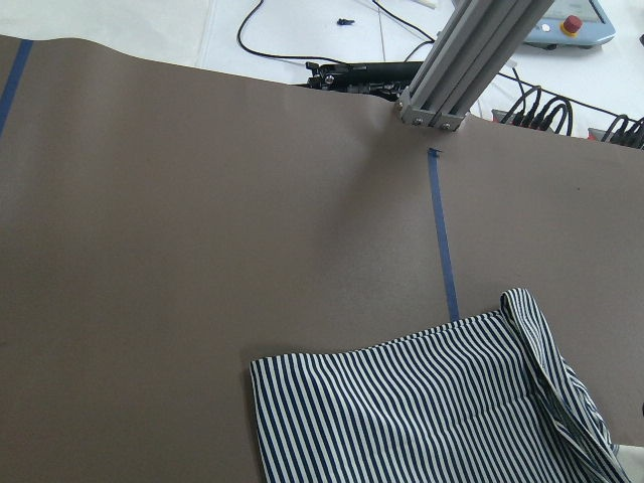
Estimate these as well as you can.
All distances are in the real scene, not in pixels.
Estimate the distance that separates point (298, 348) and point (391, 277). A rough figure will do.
Approximately 110 millimetres.

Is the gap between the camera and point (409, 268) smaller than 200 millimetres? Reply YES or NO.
NO

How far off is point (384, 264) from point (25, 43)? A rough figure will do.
I'd say 385 millimetres.

